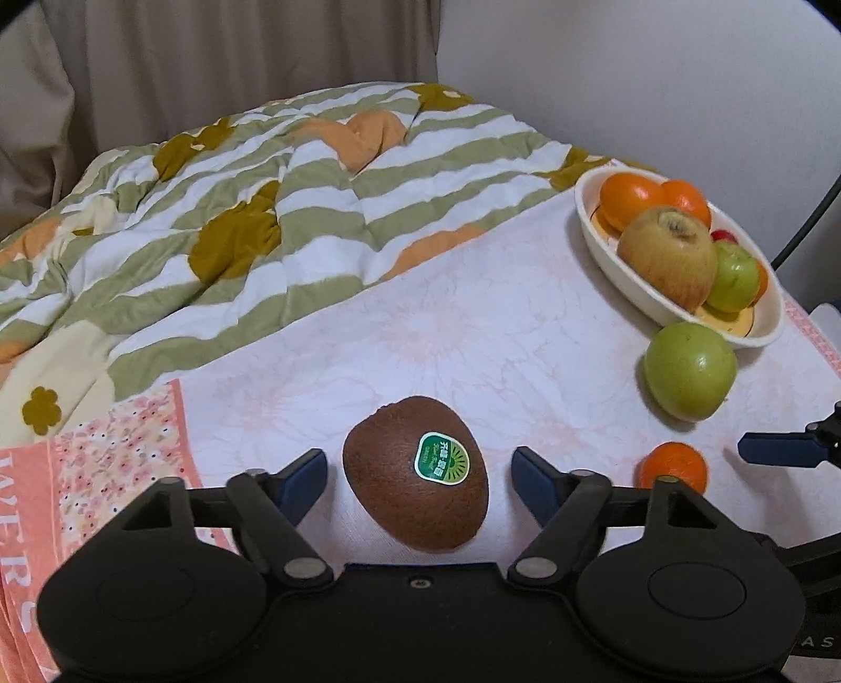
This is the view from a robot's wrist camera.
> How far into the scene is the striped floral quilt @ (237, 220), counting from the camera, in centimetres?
That's 51.5 centimetres.
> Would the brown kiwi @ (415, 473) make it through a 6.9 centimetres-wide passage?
yes
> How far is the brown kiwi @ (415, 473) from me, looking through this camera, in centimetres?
It's 13.4 centimetres away.
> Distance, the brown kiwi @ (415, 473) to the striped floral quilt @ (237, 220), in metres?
Looks like 0.535 metres.
